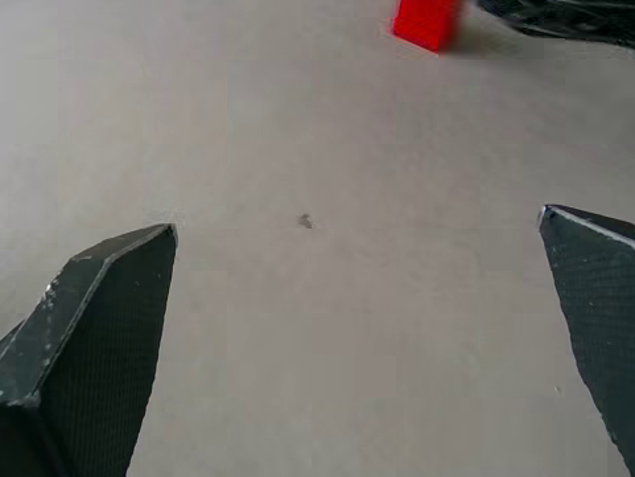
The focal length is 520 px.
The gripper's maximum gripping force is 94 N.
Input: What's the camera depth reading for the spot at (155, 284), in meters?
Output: 0.091
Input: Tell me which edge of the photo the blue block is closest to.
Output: The block is actually red, and it is at the top edge.
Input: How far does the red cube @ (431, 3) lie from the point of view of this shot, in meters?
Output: 0.265
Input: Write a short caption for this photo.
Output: Open gripper above a mostly bare surface
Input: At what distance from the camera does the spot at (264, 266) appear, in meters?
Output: 0.188
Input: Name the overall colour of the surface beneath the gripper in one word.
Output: Grey
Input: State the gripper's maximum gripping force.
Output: 94 N
